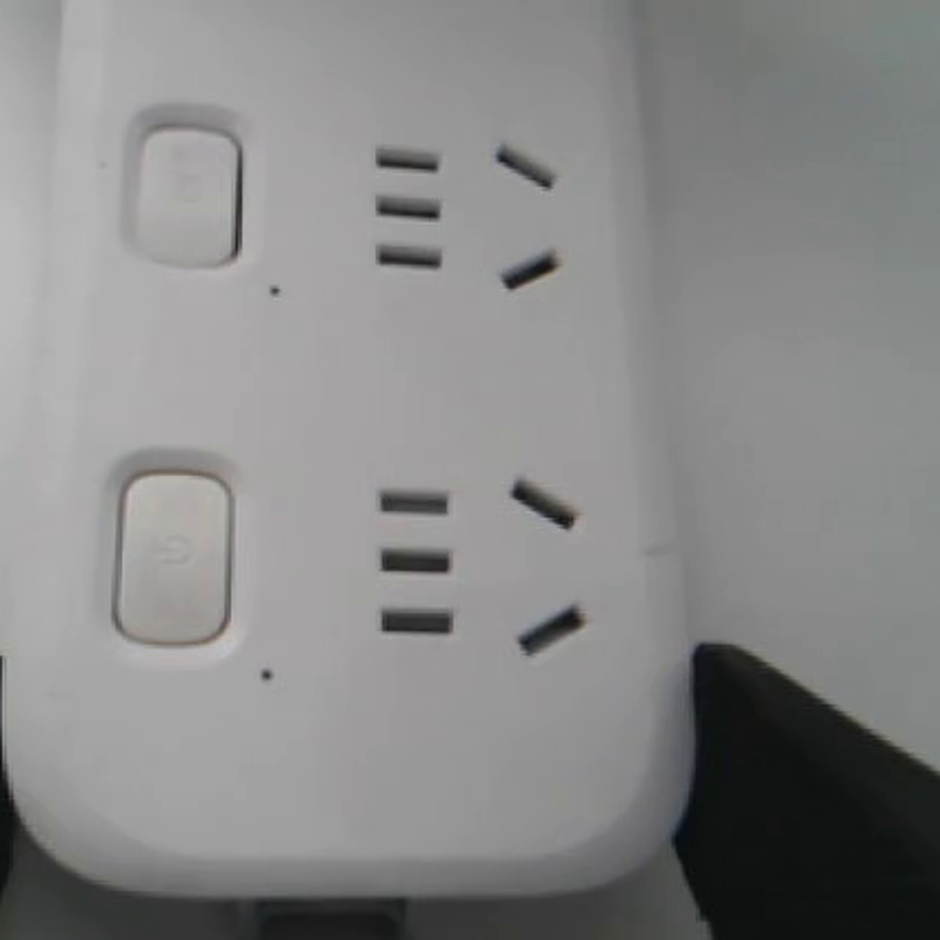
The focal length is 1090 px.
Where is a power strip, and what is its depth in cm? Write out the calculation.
Position in the image: (347, 643)
Edges: (32, 448), (658, 448)
Size in the image = 658 − 32 = 626 px
Real size ≈ 6.7 cm
Depth = focal length × real size ÷ size in the image = 1090 × 6.7 ÷ 626 = 11.7 cm
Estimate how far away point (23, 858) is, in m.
0.126
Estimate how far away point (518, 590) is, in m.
0.112
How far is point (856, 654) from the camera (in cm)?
14.7
